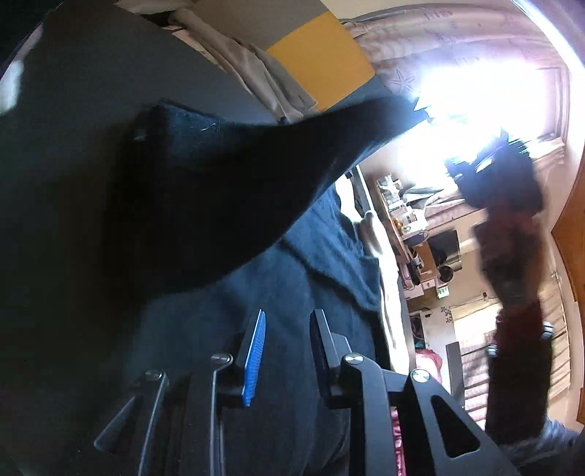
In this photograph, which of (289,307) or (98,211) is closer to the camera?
(98,211)

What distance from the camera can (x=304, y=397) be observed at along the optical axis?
18.8cm

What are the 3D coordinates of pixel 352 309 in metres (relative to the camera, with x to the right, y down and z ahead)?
(0.103, 0.087, 0.339)

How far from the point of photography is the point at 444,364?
224.8 cm

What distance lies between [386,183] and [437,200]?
569 millimetres

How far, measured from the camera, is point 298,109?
29.80 inches

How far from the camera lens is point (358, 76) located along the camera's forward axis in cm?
74.2

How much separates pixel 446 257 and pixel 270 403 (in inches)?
124.56

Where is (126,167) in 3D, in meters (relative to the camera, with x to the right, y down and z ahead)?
(-0.119, -0.064, 0.126)

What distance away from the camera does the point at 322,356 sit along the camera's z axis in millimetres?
82

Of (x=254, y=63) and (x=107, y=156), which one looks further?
(x=254, y=63)

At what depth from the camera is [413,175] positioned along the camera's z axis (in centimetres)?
154.9

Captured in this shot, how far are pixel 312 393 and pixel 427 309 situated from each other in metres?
3.254

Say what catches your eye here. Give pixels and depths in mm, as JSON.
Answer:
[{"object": "dark knitted garment", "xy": [278, 293], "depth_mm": 213}]

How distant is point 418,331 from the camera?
2.587 m

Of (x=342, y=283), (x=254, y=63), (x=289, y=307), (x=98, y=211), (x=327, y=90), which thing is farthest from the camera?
(x=327, y=90)

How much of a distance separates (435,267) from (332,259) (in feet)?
8.157

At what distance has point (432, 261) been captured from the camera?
2.189 metres
